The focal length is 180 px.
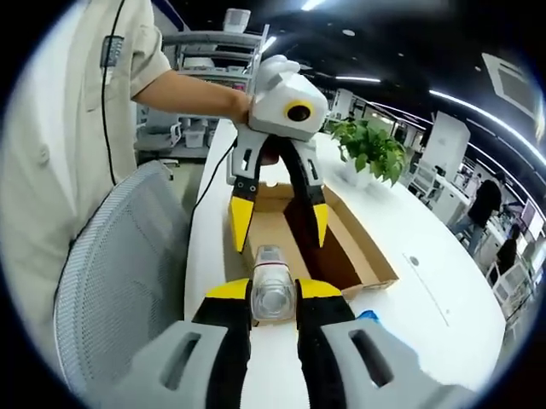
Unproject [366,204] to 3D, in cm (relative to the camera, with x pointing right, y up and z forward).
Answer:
(36.2, -1.1, 63.8)

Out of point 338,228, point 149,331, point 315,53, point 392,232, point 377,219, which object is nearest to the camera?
point 149,331

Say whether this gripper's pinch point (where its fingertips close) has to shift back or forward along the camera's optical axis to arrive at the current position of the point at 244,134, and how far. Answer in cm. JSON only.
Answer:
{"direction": "forward", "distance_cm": 5.5}

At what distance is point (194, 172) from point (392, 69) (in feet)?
15.677

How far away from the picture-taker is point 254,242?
0.375 m

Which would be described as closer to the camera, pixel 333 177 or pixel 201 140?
pixel 333 177

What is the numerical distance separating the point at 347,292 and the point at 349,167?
64.9 cm

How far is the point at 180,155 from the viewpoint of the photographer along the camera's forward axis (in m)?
2.249

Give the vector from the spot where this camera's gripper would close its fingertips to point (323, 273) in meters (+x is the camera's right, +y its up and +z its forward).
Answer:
(0.083, -0.082, 0.183)

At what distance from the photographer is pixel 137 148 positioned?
1558mm

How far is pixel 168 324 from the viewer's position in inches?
8.38

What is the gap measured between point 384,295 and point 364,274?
0.235 ft

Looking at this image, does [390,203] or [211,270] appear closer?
[211,270]

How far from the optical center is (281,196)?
447 millimetres

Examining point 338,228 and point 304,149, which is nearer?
point 304,149

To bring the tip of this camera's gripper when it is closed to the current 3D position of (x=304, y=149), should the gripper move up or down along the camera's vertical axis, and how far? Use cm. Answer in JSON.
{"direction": "up", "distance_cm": 11.7}

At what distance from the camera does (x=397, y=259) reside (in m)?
0.403

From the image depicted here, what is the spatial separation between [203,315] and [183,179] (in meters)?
2.227

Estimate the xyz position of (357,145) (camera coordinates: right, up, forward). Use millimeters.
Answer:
(331, 223, 637)

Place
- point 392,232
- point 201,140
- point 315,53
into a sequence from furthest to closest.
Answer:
point 315,53 > point 201,140 > point 392,232

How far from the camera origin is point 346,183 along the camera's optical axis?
75.8cm

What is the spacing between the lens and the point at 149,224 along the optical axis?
0.861ft

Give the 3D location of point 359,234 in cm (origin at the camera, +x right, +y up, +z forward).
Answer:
(22.0, -8.6, 41.9)

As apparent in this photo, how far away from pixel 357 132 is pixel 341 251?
516 millimetres

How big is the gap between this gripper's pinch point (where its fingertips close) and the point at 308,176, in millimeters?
111

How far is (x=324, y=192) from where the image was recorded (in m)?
0.486

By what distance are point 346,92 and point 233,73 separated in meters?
5.356
